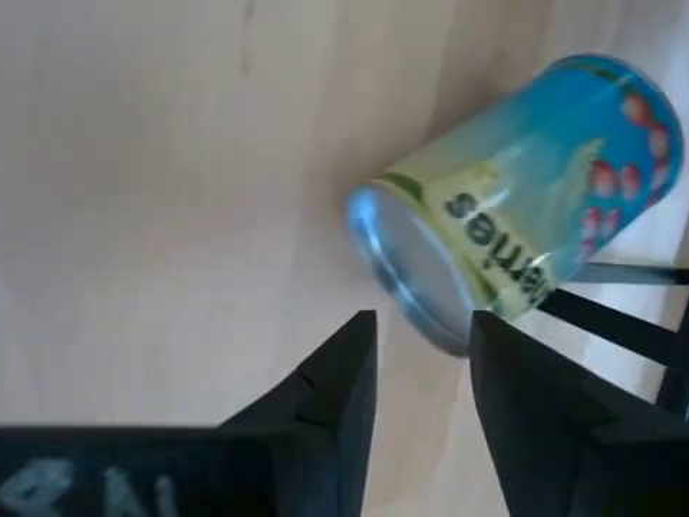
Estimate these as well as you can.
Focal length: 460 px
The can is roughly 5.4 centimetres across.
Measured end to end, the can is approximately 10.8 centimetres.
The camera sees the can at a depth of 11.9 centimetres.
